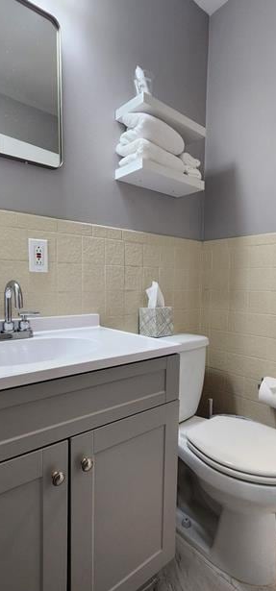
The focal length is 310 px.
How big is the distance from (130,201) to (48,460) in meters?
1.07

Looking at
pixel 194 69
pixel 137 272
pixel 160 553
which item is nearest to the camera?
pixel 160 553

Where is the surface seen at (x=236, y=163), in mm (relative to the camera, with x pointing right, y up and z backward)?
(488, 655, -1590)

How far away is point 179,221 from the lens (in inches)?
63.4

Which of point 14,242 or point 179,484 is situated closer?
point 14,242

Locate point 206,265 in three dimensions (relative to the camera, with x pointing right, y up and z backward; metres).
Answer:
(0.37, 0.16, -1.72)

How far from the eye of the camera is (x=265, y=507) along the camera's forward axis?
0.91 metres

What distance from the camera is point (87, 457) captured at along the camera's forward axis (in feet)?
2.23

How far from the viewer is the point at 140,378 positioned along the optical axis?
0.79 metres

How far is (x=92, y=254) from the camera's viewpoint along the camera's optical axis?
1209mm

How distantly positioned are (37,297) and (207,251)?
1009 millimetres

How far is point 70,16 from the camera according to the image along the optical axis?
1.15 meters

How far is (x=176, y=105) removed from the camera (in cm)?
156

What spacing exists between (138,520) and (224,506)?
0.42 metres

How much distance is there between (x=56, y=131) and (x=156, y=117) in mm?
431

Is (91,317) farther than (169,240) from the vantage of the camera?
No

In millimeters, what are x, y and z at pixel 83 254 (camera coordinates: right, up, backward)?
(-209, 155, -1180)

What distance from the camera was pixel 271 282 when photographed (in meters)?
1.43

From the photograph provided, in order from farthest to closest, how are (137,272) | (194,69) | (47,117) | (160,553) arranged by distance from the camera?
(194,69) → (137,272) → (47,117) → (160,553)

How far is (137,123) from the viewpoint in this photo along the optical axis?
3.99 ft

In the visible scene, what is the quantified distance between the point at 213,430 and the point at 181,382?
0.70 feet

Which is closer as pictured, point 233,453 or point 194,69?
point 233,453

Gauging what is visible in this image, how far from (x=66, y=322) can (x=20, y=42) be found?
93cm
